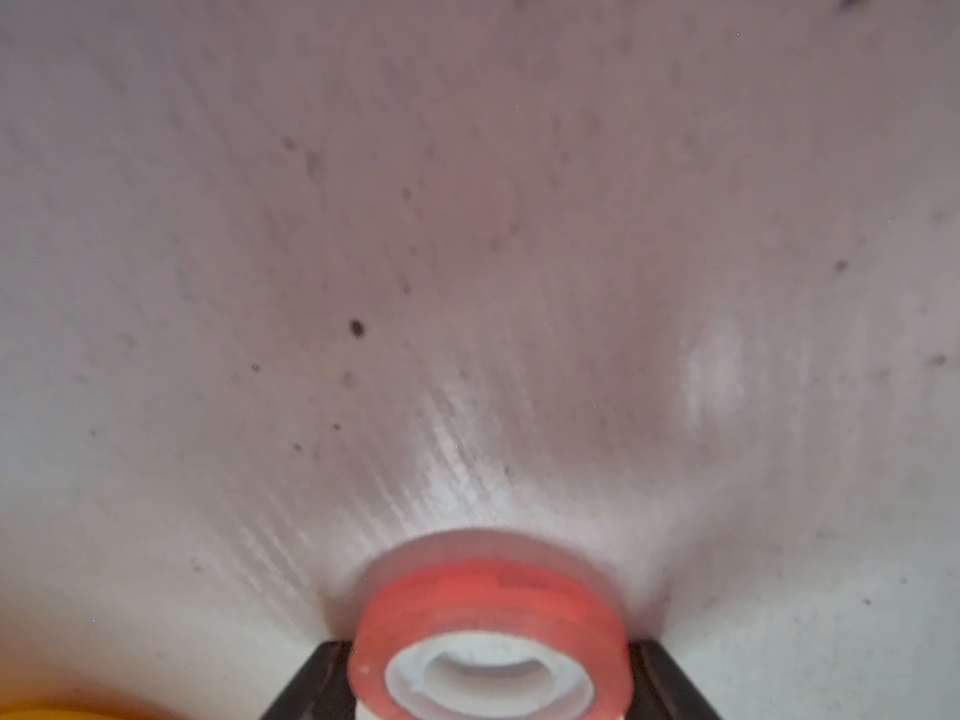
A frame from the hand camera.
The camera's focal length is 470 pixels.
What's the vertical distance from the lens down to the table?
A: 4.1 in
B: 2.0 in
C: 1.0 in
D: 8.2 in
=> B
